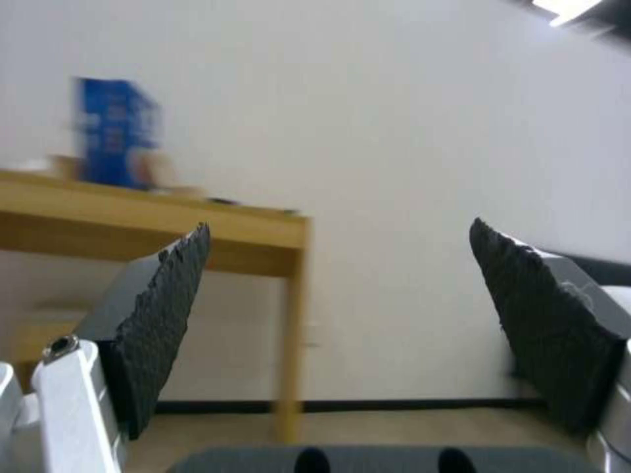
When the surface at (x=520, y=423) and the surface at (x=229, y=237) are compared by camera distance, the farther is the surface at (x=520, y=423).
When the surface at (x=52, y=56) and the surface at (x=468, y=77) are compared by camera distance, the farther is the surface at (x=468, y=77).
When the surface at (x=588, y=228) and the surface at (x=90, y=58) are compared by camera distance, the farther is the surface at (x=588, y=228).
